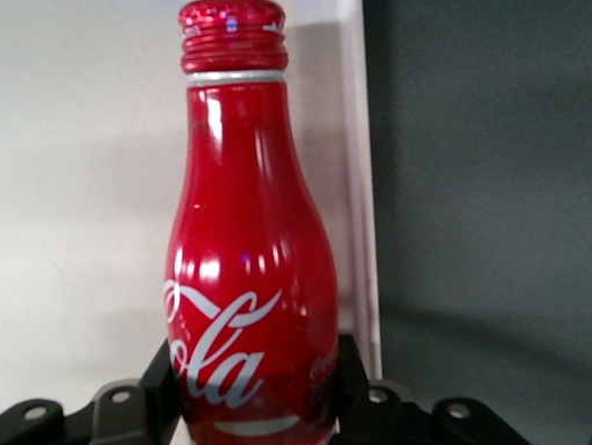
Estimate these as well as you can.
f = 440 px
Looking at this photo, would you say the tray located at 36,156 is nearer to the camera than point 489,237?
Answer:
No
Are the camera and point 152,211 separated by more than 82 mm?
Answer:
Yes
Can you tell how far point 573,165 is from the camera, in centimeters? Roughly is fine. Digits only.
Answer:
14
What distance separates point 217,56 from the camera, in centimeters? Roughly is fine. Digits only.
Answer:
10
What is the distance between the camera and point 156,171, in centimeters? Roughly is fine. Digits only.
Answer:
18
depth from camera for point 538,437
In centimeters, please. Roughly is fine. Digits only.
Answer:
17
